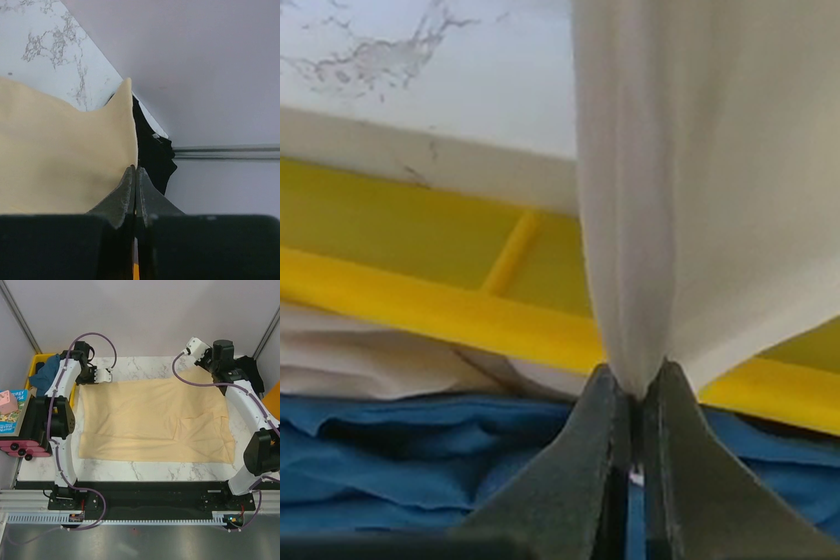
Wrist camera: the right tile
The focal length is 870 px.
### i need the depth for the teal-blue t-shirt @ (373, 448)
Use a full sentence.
Looking through the camera, the teal-blue t-shirt @ (373, 448) is about 11 in away.

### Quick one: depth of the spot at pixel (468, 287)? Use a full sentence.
The range from the camera to the spot at pixel (468, 287) is 10 in.

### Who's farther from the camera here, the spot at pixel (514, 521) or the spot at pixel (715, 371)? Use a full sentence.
Depth comparison of the spot at pixel (514, 521) and the spot at pixel (715, 371): the farther is the spot at pixel (715, 371).

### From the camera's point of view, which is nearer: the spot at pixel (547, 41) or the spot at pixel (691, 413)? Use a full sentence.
Between the spot at pixel (547, 41) and the spot at pixel (691, 413), the one more in the foreground is the spot at pixel (691, 413).

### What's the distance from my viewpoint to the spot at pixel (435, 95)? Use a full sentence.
The spot at pixel (435, 95) sits 11 in from the camera.

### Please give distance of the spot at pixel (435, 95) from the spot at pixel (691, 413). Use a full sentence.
The spot at pixel (435, 95) and the spot at pixel (691, 413) sit about 7 in from each other.

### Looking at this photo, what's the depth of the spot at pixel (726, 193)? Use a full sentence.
The camera sees the spot at pixel (726, 193) at a depth of 8 in.

